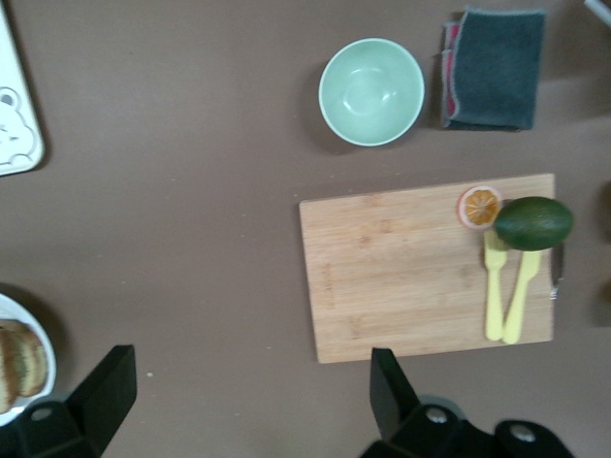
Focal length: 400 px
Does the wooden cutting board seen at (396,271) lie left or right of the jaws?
right
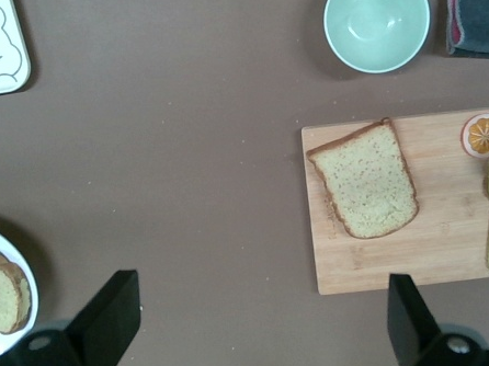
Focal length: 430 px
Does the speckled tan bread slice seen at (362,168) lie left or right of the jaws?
right
